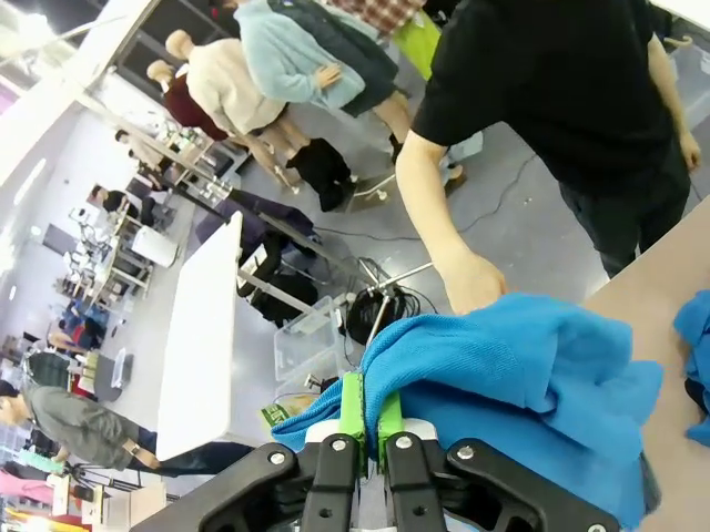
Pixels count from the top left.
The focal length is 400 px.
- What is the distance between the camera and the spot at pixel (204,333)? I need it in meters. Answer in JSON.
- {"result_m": 1.68}
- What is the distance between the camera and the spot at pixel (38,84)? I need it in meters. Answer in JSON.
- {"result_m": 4.22}
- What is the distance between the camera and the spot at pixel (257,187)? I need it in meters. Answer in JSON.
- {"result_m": 4.24}
